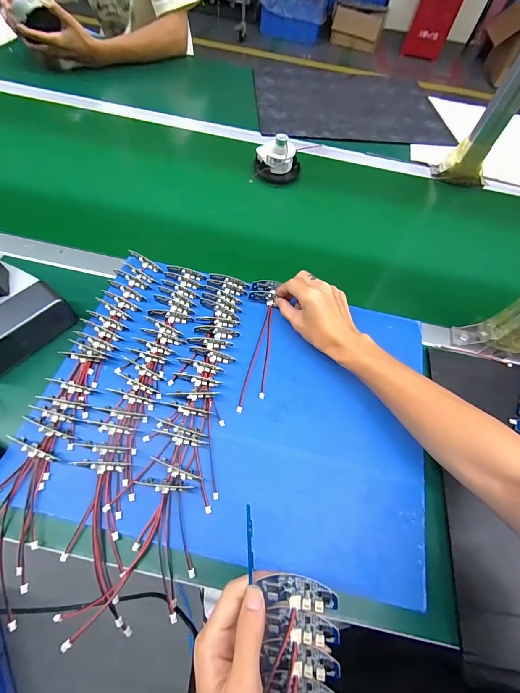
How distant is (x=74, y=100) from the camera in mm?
866

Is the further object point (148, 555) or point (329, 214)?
point (329, 214)

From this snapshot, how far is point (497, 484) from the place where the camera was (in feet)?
0.95

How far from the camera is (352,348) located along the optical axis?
0.38 metres

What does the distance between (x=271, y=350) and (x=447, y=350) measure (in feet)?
0.88

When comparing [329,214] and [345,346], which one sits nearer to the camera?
[345,346]

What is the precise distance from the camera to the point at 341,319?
0.40 meters

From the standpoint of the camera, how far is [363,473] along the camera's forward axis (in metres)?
0.37

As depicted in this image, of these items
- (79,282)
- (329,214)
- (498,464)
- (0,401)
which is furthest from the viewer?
(329,214)

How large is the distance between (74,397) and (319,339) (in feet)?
1.04

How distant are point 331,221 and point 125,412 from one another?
2.281 ft

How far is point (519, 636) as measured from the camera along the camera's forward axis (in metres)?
0.30

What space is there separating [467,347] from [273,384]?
30.6 cm

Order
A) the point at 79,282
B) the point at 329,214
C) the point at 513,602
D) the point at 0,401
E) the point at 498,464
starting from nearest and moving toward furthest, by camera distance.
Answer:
the point at 498,464 < the point at 513,602 < the point at 0,401 < the point at 79,282 < the point at 329,214

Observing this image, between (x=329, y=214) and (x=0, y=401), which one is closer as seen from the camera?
(x=0, y=401)

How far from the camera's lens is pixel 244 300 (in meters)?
0.48

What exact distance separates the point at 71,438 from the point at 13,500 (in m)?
0.08

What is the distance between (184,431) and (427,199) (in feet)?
2.50

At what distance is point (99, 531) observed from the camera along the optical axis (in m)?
0.32

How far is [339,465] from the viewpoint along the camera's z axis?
376 millimetres

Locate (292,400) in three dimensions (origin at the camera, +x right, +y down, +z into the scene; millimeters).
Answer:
(43, 71, 409)

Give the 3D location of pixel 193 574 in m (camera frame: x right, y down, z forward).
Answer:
(-0.067, 0.230, 0.313)

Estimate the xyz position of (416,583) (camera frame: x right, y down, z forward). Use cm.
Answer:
(16.3, 24.7, 32.4)
